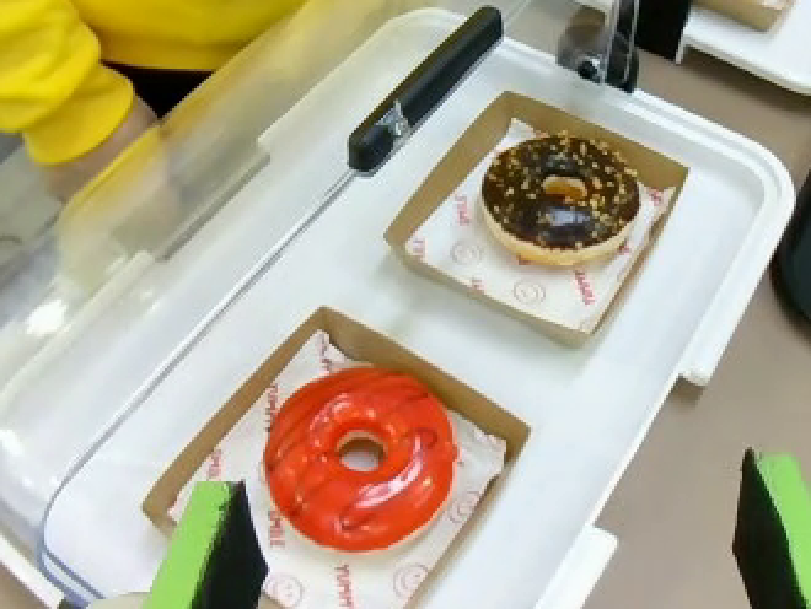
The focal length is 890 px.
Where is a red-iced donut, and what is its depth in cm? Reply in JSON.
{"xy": [347, 507], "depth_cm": 38.4}
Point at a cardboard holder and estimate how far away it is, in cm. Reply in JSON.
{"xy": [659, 170], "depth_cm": 53.9}
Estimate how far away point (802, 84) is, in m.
0.588
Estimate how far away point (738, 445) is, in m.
0.444
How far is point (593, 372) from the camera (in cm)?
46.6
